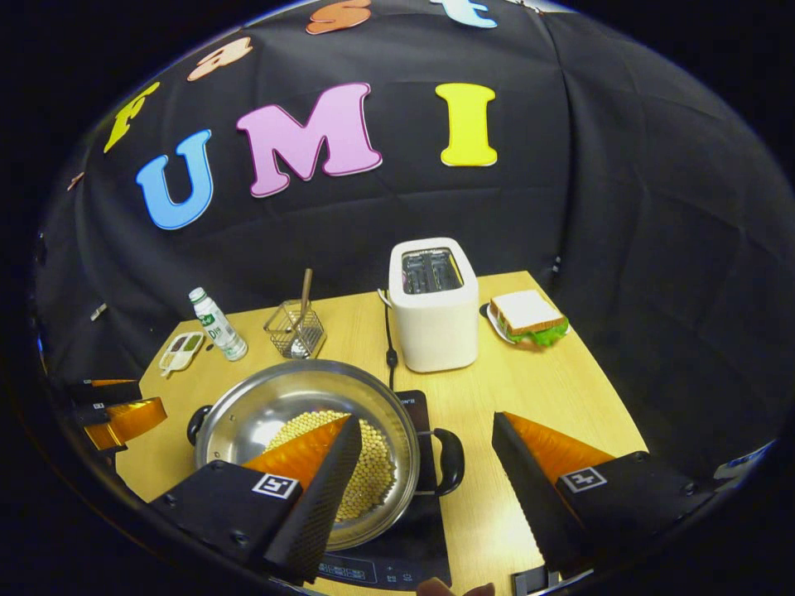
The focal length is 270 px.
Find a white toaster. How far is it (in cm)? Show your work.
Location: (434, 290)
Opposite edges: (393, 309), (479, 298)
Size in pixels = sqrt((479 - 393)^2 + (309 - 298)^2) = 87 px
Real size: about 12.3 cm
Distance from the camera = focal length * real size / size in pixels = 270 * 12.3 / 87 = 38.2 cm
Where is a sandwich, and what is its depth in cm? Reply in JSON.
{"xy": [530, 319], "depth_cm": 46.1}
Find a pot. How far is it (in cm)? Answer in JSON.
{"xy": [305, 386], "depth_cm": 31.2}
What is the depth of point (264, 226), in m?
0.684
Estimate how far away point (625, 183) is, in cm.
53.7
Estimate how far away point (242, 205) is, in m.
0.626
